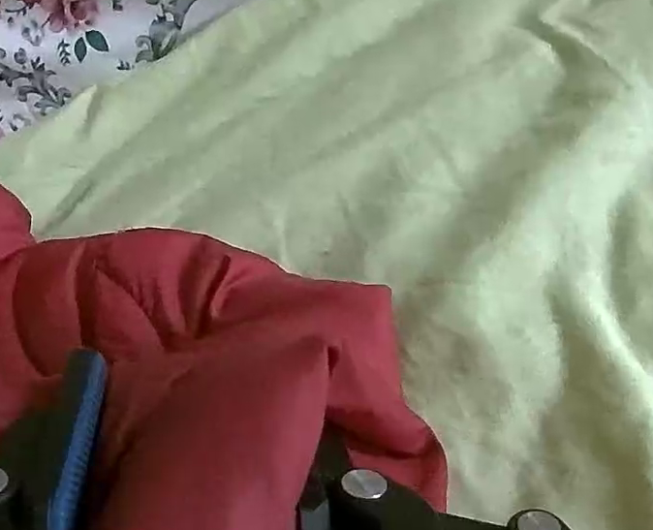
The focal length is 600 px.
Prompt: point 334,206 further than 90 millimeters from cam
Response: yes

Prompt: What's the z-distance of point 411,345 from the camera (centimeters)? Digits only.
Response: 16.8

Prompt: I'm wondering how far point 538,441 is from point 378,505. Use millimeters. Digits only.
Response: 80

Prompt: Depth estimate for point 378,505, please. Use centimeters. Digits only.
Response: 8.3

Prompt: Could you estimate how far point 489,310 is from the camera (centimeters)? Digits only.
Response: 16.5

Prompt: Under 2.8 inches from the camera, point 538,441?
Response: no

